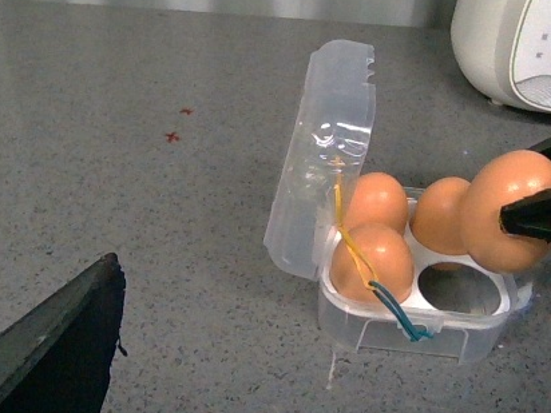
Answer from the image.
* **fingertips to the egg at (512, 177):** 14.2 centimeters
* **remaining stroke from fingertips to the box at (325, 134):** 11.9 centimeters
